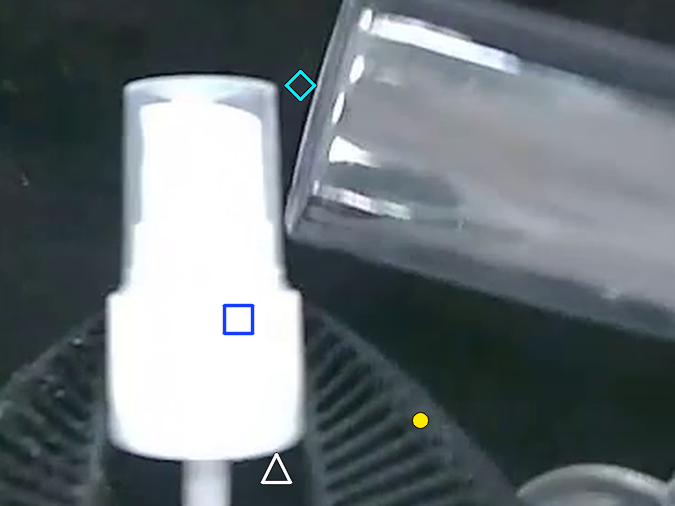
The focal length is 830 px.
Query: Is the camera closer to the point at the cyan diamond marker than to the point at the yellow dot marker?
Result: No
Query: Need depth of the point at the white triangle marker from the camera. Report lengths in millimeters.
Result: 159
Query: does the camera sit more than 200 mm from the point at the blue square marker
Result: No
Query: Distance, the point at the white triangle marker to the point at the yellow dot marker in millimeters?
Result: 61
